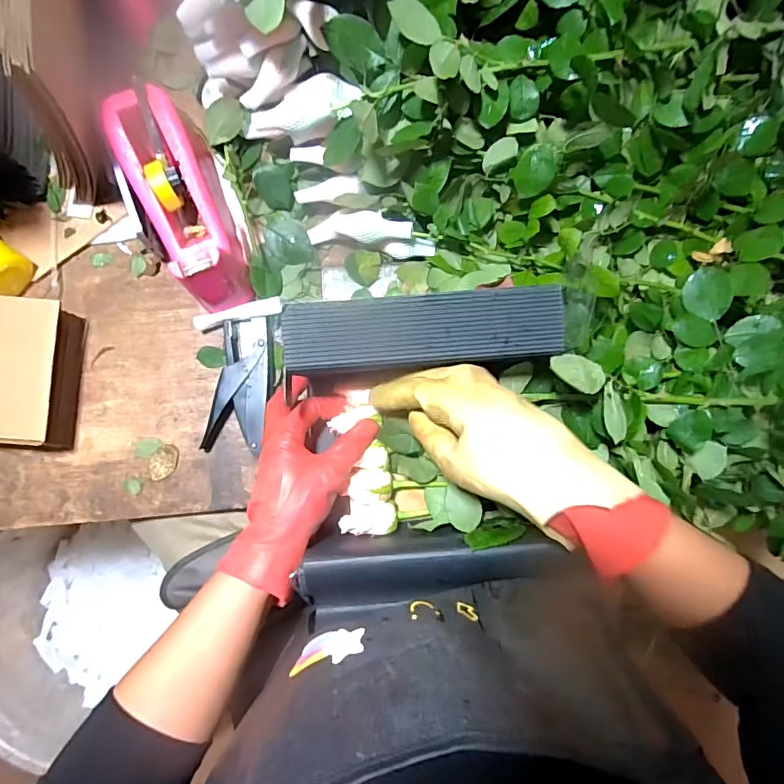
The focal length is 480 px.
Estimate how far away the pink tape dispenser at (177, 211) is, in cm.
48.3
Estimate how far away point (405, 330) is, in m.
0.361
